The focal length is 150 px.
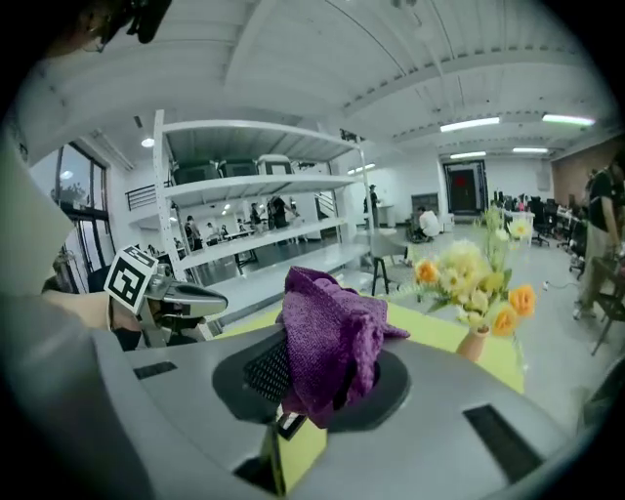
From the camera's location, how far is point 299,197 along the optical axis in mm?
4405

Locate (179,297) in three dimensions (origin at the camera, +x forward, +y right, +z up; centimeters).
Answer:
(17.0, -20.1, -7.2)

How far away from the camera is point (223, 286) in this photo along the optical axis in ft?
4.00

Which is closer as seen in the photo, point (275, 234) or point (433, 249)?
point (275, 234)

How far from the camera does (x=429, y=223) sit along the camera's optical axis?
120.40 inches

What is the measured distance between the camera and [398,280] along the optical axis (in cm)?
123.0

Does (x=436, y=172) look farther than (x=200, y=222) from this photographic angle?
No

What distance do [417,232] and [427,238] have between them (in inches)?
16.23

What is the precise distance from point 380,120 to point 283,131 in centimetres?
275.7

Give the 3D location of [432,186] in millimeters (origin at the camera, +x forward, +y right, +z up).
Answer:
(3560, 3608, 1926)

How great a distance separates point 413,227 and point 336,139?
13.893 feet

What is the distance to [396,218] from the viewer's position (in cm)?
465.8

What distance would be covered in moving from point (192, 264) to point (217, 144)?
37.59 inches

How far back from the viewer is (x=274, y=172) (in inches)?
43.86

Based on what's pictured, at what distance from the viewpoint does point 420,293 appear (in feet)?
0.66

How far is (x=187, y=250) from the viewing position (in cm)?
107.5

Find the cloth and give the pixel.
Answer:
(327,336)

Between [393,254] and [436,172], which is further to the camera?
[436,172]
